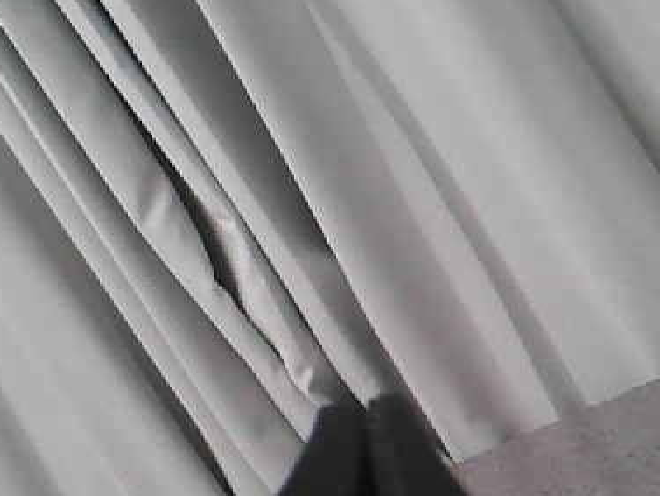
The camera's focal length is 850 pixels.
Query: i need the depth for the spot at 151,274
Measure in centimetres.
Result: 81.3 cm.
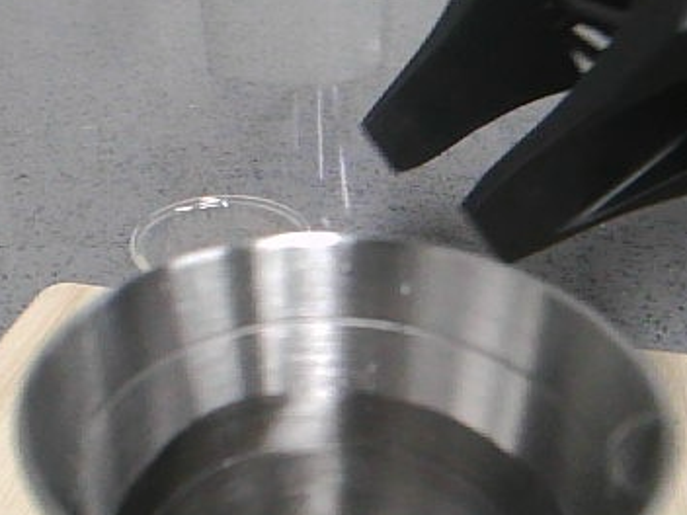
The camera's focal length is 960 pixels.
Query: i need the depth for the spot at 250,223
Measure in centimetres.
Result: 43.2 cm.
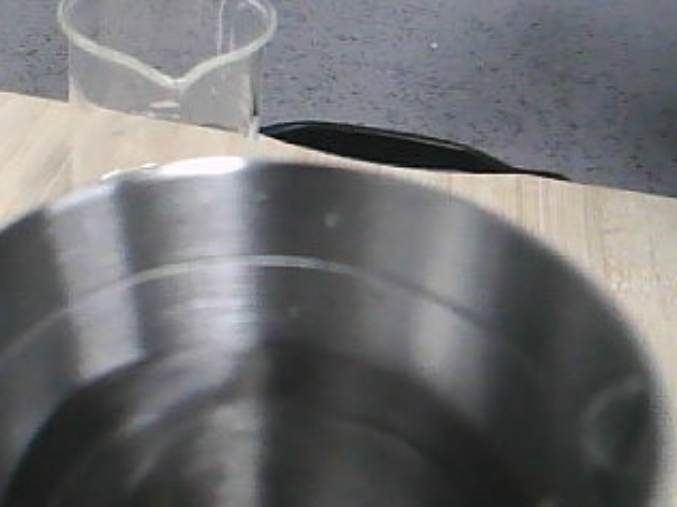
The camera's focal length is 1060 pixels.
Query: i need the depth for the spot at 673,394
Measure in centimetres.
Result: 24.4 cm.
